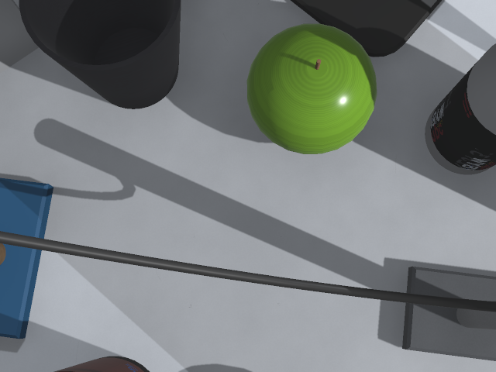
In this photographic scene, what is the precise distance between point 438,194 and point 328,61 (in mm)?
130

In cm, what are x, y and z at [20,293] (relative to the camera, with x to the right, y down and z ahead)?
(-14.6, 6.9, 41.1)

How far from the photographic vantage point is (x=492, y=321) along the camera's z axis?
0.35m

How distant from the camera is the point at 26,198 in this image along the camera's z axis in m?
0.42

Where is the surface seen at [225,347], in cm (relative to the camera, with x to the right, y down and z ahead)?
(-1.5, 10.6, 41.9)

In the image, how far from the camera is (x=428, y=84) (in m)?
0.45

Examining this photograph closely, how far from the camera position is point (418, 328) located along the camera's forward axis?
40.6cm

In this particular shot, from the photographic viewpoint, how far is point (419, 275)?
41.2 cm

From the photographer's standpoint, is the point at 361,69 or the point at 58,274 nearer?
the point at 361,69

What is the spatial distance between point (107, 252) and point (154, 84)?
16.6 cm

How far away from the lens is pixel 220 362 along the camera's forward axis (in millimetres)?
417

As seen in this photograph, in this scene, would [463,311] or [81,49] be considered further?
[81,49]

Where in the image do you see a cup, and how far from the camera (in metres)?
(111, 43), 0.456 metres

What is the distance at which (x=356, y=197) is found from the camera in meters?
0.44

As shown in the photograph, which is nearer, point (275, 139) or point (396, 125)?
point (275, 139)

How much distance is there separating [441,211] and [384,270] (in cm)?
5.7

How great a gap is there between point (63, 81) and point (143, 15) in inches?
2.92

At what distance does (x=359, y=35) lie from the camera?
45.0 centimetres
